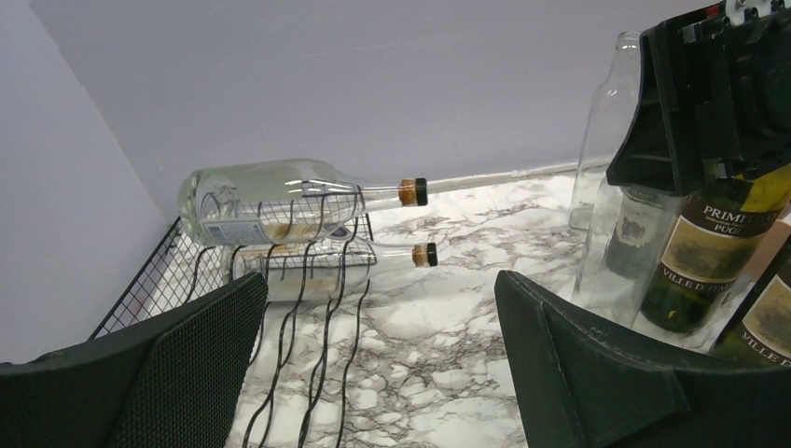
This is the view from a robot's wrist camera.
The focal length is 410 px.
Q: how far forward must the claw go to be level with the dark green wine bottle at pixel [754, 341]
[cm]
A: 6.0
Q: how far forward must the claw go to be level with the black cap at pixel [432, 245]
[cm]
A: 21.1
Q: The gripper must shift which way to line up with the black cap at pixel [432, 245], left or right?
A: right
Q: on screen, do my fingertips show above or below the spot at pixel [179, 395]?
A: above
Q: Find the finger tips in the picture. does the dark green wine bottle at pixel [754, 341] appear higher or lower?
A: lower
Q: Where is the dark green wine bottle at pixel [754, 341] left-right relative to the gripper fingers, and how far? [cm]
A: 30.6 to the right
